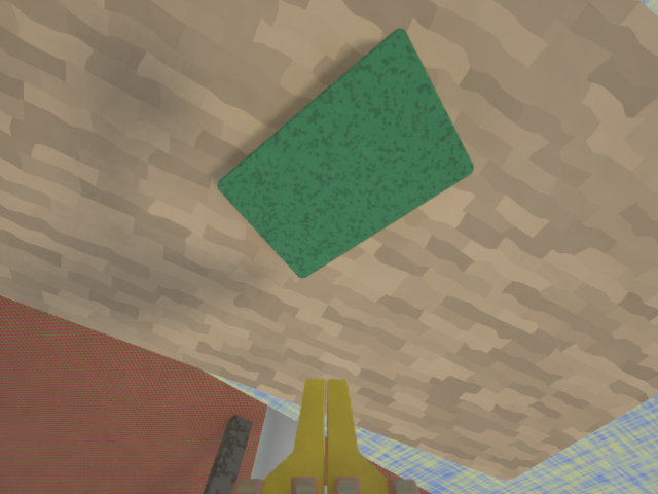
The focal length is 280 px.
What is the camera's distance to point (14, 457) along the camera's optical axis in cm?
178.6

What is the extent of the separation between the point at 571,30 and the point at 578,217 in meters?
0.099

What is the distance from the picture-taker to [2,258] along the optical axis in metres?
0.196

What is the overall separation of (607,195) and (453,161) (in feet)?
0.349

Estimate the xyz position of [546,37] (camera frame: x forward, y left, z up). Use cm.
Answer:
(13.0, -10.1, 9.7)

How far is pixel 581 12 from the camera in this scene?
12.6 cm

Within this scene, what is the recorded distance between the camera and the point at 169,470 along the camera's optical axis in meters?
1.795

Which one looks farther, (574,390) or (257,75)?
(574,390)

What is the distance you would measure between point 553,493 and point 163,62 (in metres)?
0.529

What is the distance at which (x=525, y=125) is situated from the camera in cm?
14.7

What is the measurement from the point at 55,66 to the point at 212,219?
10.5cm

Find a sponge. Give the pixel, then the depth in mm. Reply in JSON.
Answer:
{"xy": [351, 160], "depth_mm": 133}

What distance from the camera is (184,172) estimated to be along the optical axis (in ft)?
0.539

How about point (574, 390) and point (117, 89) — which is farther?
point (574, 390)

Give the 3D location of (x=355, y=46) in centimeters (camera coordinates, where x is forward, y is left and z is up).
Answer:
(13.4, -1.3, 9.6)

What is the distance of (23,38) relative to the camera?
13.7cm

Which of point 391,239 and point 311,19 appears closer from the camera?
point 311,19

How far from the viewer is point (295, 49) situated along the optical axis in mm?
135
